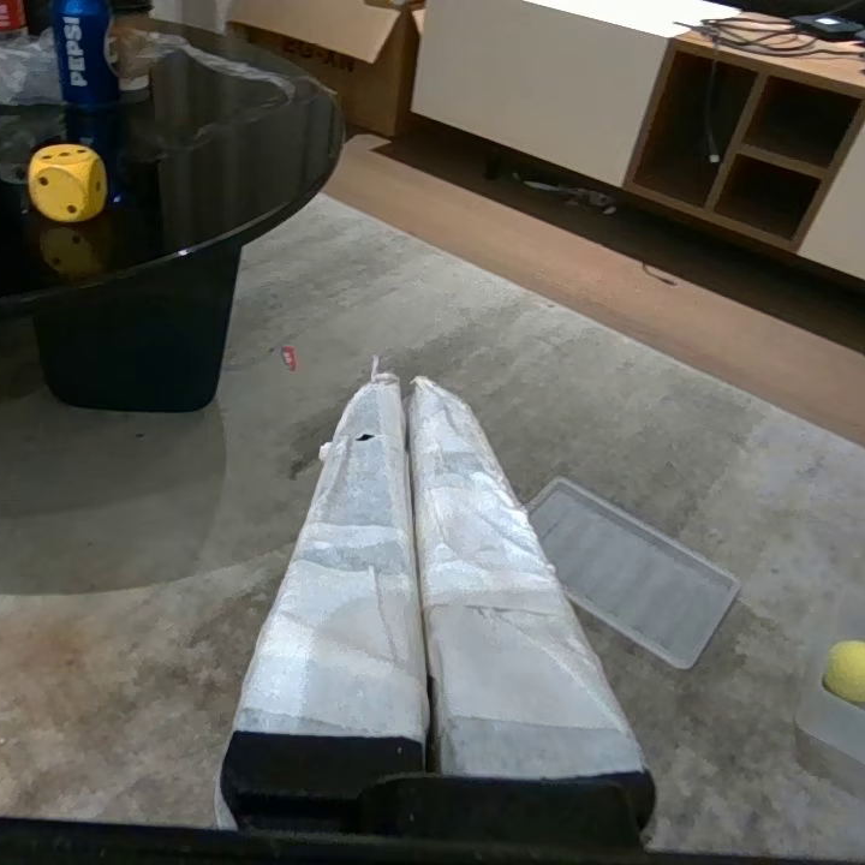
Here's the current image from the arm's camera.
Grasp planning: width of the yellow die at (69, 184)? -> around 0.062 m
